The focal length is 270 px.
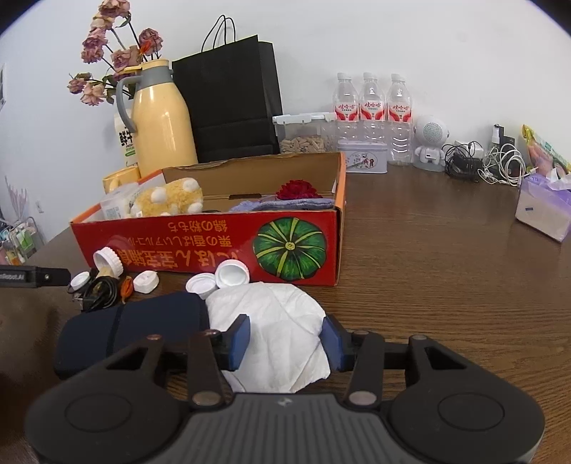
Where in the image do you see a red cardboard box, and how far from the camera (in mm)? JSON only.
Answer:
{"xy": [213, 246], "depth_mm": 224}

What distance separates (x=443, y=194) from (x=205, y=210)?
1.341ft

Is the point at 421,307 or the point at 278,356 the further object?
the point at 421,307

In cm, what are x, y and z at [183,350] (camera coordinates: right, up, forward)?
(-3.6, -3.2, 8.4)

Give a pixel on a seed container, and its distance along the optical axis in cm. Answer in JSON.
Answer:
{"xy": [303, 133], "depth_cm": 50.8}

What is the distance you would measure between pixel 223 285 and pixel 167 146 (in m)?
0.414

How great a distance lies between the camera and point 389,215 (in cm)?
33.7

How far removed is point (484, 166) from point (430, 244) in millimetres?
425

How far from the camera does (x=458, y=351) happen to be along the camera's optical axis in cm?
14.9

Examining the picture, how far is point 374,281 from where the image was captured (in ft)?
0.745

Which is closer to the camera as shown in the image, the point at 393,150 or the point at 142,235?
the point at 142,235

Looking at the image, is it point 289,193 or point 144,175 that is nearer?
point 289,193

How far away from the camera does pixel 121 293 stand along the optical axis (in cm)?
23.1

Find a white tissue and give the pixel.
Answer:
(271, 310)

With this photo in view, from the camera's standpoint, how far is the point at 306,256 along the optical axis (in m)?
0.211

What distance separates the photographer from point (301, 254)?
0.692ft

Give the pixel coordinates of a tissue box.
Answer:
(542, 210)

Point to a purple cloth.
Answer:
(281, 205)

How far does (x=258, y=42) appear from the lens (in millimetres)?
422

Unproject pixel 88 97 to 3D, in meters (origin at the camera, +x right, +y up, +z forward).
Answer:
(-0.509, 0.412, 0.445)

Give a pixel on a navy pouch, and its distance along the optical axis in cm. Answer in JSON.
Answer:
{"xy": [131, 328], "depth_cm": 16.3}

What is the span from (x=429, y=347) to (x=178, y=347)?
87 mm

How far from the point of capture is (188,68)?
502 millimetres
